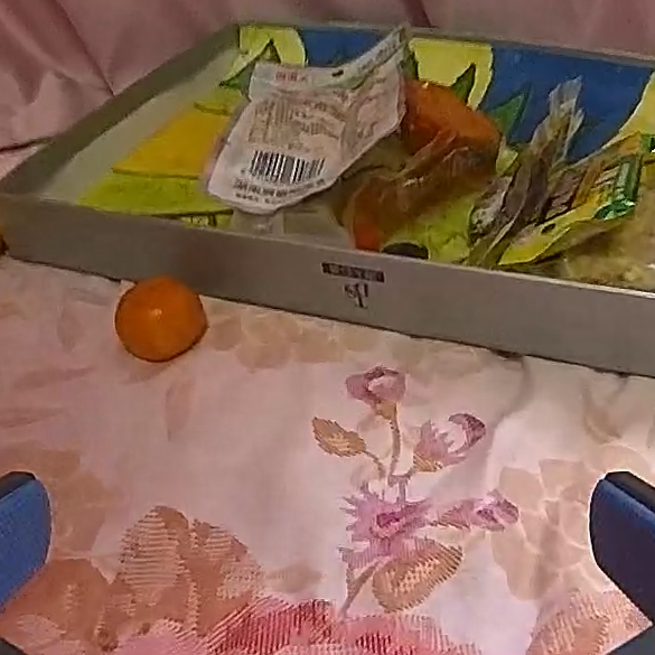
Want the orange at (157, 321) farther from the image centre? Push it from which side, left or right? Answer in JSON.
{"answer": "right"}
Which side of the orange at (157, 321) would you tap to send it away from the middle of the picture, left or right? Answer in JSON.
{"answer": "right"}
